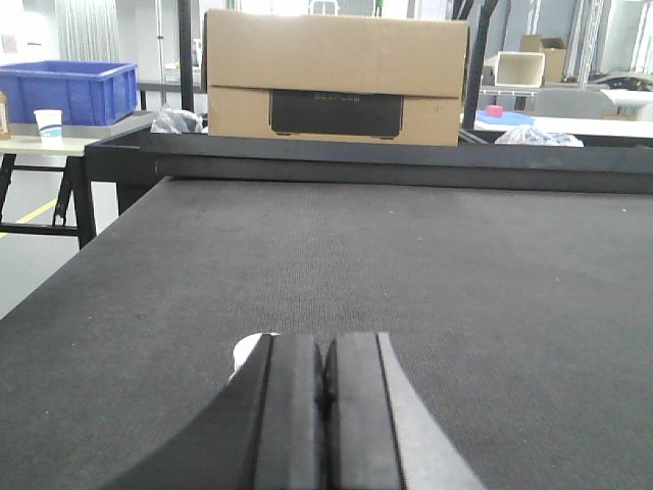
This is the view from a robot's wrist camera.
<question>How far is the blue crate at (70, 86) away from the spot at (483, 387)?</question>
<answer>Around 1.474 meters, point to point.</answer>
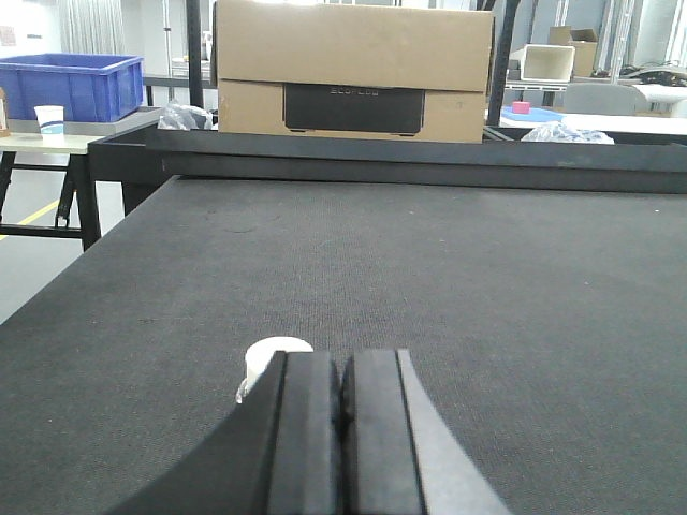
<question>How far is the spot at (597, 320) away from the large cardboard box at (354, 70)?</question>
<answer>Around 0.634 meters, point to point.</answer>
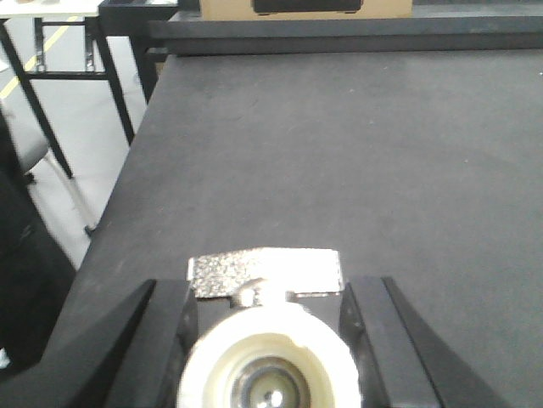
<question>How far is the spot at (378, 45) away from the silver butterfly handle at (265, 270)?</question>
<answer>Around 0.917 meters, point to point.</answer>
